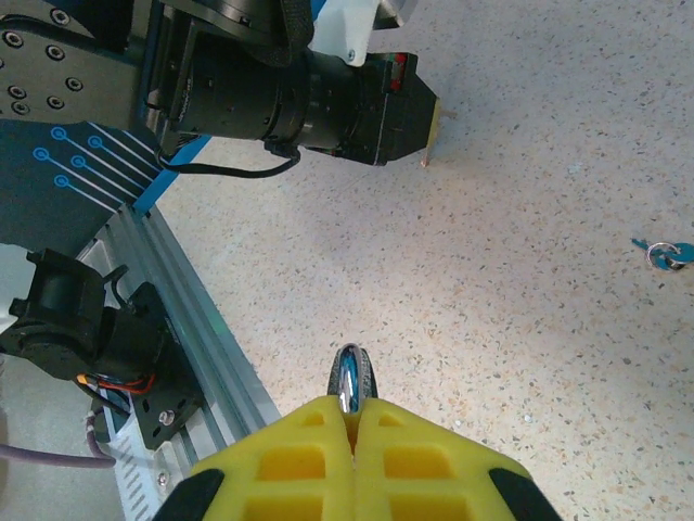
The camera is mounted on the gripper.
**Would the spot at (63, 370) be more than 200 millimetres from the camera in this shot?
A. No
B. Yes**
B.

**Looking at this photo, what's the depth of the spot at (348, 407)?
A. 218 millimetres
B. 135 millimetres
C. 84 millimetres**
C.

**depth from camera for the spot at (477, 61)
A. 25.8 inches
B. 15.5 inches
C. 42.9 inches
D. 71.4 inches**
B.

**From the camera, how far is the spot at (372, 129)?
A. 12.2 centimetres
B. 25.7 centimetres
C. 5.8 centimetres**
B.

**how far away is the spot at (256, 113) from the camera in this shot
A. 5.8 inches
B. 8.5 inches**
B.

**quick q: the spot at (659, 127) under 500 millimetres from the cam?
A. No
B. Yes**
B.

